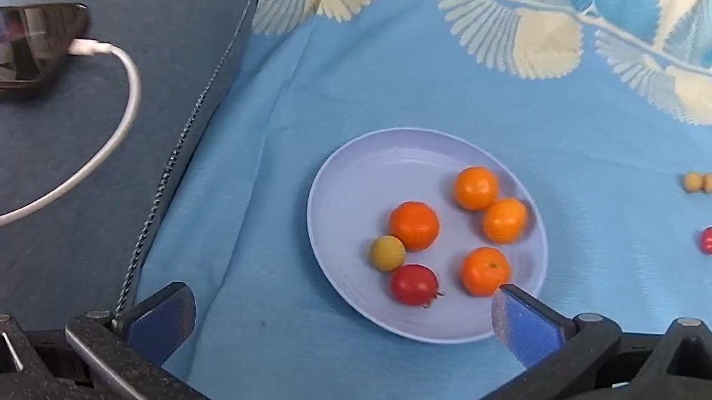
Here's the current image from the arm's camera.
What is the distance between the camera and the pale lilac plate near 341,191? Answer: About 0.360 m
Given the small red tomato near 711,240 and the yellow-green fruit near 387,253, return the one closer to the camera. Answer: The yellow-green fruit
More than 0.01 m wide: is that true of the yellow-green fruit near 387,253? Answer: Yes
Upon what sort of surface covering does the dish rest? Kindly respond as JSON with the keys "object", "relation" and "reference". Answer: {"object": "dish", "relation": "on", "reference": "blue cloth"}
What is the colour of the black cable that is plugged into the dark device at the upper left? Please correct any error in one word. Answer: White
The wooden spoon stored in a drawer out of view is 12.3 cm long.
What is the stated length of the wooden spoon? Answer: 12.3 cm
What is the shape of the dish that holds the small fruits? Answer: Round and shallow
